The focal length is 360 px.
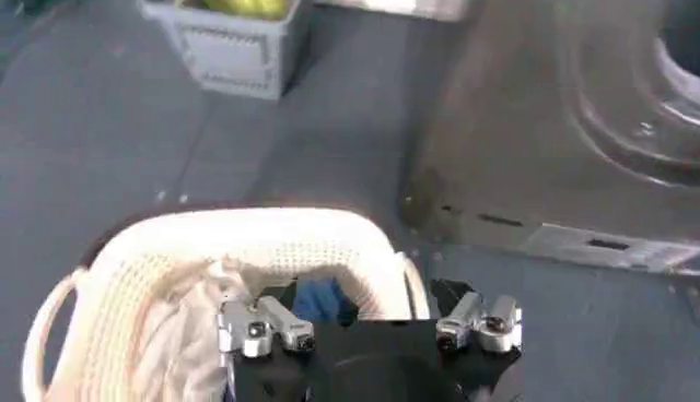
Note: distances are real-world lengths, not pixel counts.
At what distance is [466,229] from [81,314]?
64.9cm

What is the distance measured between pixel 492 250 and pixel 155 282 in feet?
2.11

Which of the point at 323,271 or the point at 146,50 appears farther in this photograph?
the point at 146,50

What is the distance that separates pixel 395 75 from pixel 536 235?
545 mm

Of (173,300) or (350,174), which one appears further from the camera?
(350,174)

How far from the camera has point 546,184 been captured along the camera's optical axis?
0.60 meters

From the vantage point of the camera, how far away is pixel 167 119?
32.74 inches

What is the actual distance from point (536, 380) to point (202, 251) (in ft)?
2.02

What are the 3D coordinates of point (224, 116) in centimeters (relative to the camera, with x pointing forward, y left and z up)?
(86.6, 29.6, 20.5)

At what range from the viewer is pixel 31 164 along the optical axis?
2.449ft

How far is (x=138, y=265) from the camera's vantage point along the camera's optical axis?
0.49m

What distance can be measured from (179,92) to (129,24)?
309 millimetres

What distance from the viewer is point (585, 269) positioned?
76.6cm

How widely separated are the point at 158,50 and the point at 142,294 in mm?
708

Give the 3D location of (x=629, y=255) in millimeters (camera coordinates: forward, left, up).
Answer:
(713, -561, -107)

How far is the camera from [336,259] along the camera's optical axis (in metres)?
0.56

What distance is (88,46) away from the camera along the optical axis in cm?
92.7

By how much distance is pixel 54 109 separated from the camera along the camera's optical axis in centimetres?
82.1

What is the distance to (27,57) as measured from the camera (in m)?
0.89

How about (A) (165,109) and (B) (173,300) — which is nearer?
(B) (173,300)

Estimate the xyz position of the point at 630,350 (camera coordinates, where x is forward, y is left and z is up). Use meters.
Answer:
(0.678, -0.536, -0.282)
